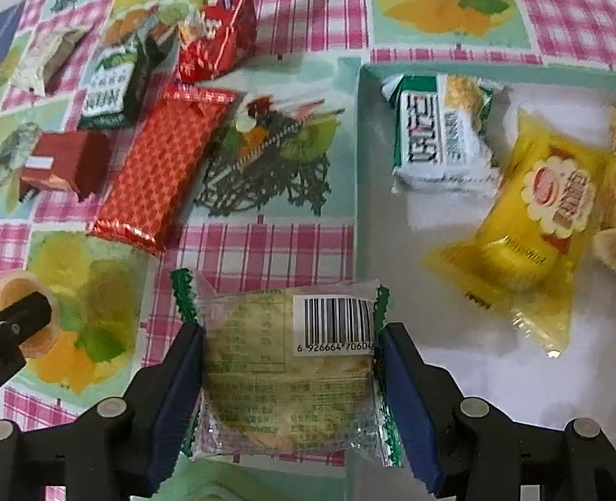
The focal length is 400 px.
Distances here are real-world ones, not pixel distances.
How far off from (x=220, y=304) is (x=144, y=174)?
153 mm

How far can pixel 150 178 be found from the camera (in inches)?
9.02

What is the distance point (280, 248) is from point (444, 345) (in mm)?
99

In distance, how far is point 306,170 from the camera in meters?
0.226

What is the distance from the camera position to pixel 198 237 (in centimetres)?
22.5

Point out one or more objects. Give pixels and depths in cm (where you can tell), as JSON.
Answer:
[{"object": "wrapped cake", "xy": [281, 385], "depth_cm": 10.5}, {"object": "table", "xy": [605, 10]}]

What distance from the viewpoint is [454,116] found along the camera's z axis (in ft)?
0.602

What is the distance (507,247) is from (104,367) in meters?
0.222

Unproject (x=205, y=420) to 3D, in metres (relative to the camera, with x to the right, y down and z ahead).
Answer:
(-0.029, 0.050, 0.106)

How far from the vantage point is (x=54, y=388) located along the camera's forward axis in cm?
21.0

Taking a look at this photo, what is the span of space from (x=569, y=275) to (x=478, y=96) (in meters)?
0.107

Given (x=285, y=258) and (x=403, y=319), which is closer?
(x=403, y=319)

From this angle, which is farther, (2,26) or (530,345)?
(2,26)

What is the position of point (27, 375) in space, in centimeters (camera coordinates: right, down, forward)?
(-19.1, 9.0, 21.6)

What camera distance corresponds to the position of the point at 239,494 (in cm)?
17.6

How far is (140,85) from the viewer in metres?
0.257

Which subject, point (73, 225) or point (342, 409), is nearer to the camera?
point (342, 409)

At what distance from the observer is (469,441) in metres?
0.069
